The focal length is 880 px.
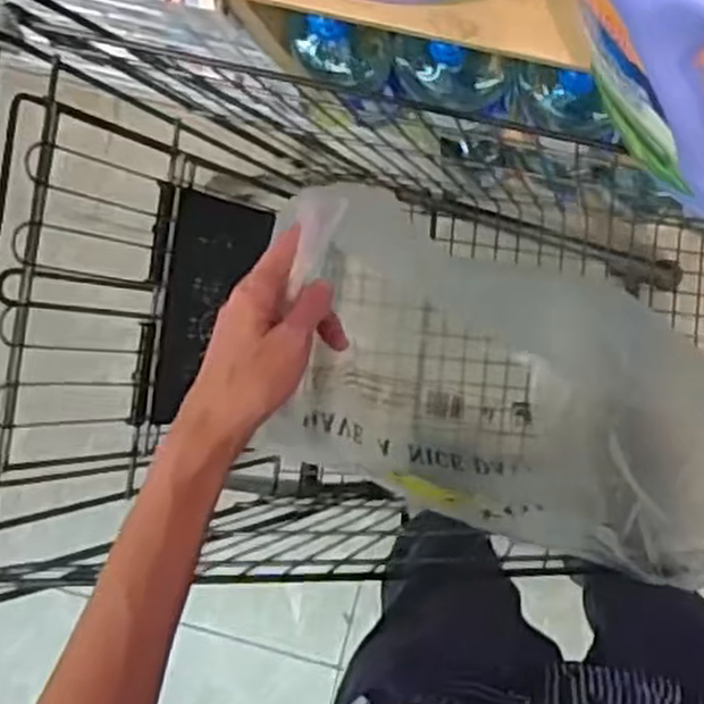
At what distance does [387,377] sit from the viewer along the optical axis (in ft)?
3.34

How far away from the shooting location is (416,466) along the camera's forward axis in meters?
0.91

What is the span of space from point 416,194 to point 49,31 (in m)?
0.42

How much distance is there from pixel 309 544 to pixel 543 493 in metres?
0.26

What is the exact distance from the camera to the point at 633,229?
0.94 metres

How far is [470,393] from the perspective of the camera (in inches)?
39.04

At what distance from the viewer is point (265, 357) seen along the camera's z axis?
1.558 ft

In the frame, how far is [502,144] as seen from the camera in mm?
934

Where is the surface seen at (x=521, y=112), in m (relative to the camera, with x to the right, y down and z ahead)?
(0.179, -0.250, 0.882)

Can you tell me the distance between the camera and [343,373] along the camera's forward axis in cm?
102.9

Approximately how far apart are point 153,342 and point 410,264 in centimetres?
32.2

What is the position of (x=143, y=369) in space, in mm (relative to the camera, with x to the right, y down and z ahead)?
(-181, 12, 821)

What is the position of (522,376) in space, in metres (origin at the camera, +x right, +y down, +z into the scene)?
(0.196, 0.025, 0.977)

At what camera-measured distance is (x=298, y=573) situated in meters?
0.71

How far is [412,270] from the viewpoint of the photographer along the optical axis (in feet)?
3.32

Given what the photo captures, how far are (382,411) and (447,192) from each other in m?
0.26
